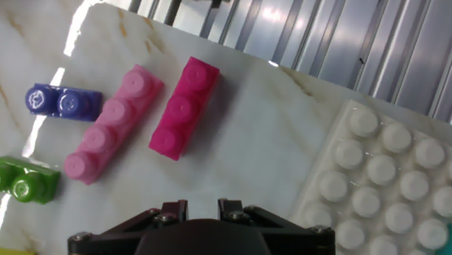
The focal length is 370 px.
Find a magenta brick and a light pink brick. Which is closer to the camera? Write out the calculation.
Magenta brick: pixel (183, 108), depth ≈ 32.2 cm
Light pink brick: pixel (115, 125), depth ≈ 35.4 cm
Compare the depths: 32.2 < 35.4
Closer: magenta brick
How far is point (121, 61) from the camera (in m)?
0.385
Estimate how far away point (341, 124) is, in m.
0.345
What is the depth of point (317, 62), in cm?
37.5
